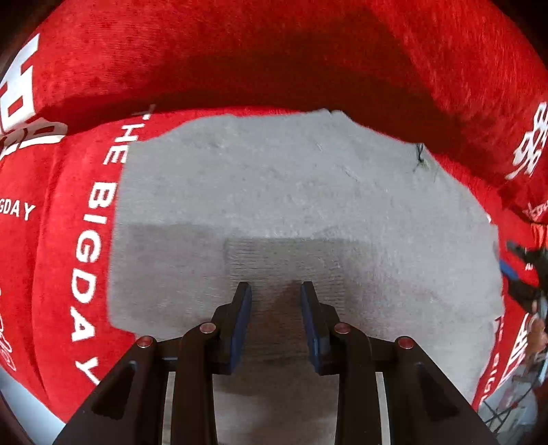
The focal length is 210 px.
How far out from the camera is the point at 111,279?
133mm

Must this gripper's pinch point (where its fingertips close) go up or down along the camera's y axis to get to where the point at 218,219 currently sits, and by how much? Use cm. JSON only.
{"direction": "up", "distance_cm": 4.5}

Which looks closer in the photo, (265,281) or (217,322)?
(217,322)

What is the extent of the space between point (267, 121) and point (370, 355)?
0.212 meters

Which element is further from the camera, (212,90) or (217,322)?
(212,90)

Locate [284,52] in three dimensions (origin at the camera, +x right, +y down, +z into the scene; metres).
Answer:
(0.007, -0.144, 0.124)

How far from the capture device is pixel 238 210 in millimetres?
167

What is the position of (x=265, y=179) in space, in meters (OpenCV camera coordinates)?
(-0.009, -0.046, 0.179)

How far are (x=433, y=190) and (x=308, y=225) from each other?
18.8 centimetres

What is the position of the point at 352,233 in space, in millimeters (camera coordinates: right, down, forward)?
(66, 1, 175)

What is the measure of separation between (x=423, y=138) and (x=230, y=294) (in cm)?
27.9

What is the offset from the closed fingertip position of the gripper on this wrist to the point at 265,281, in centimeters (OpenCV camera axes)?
(-0.7, 0.1, 1.9)

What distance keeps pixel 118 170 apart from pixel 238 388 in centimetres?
22.5

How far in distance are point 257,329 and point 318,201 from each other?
115 millimetres

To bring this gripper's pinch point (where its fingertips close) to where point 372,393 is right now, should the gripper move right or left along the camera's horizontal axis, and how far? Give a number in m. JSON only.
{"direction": "right", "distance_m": 0.030}

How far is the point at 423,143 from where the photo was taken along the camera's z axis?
0.694 ft

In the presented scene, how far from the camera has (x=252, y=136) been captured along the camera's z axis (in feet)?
0.619

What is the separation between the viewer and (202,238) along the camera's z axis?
156 mm

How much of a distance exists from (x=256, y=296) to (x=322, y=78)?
0.192m

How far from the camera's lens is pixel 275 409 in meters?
0.117

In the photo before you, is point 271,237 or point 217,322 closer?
point 217,322

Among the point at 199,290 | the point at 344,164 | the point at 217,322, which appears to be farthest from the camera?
the point at 344,164

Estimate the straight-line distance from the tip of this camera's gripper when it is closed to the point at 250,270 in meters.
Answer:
0.029

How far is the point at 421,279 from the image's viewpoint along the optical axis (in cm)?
16.7

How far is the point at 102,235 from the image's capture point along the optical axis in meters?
0.147

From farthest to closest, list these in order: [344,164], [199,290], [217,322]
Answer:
[344,164] → [199,290] → [217,322]

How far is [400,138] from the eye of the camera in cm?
21.6
